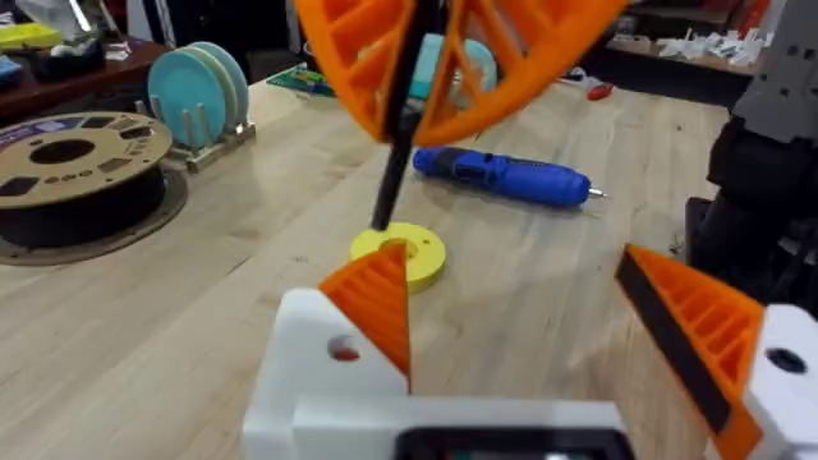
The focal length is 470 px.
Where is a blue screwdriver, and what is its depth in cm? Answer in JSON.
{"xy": [505, 176], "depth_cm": 52.4}
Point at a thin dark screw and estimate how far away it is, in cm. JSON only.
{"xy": [394, 166], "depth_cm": 10.5}
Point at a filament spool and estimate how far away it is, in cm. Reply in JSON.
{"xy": [70, 166], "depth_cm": 43.6}
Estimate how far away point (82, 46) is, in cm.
114.1
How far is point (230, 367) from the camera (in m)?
0.34
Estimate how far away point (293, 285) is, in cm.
41.2
